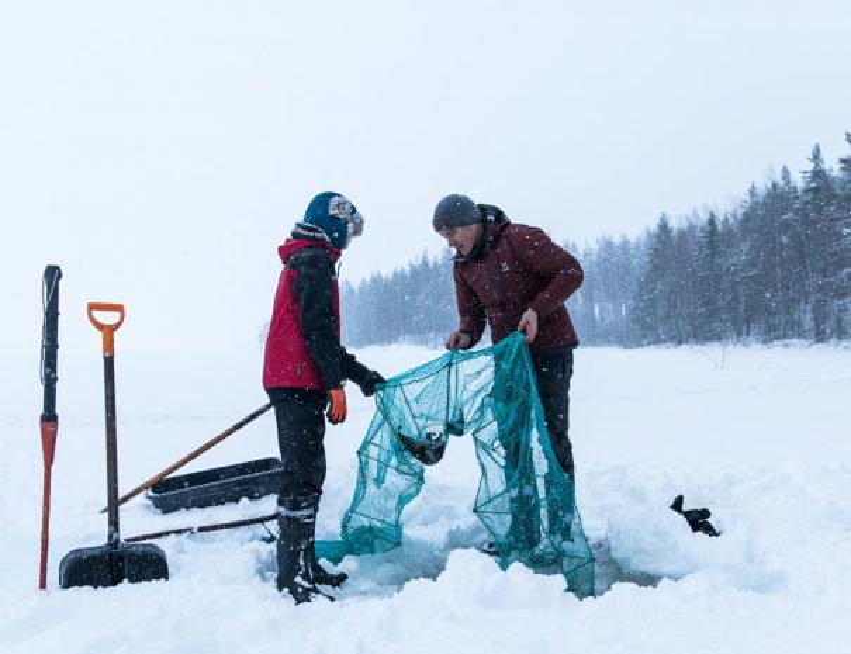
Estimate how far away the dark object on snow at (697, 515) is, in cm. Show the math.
Edges: (677, 496), (716, 537)
Physical size ≈ 34.0 cm
Size in the image = √((716 - 677)² + (537 - 496)²) = 57 px
Focal length ≈ 620 px
Distance from the camera = focal length × physical size / size in the image = 620 × 34.0 / 57 = 369.8 cm
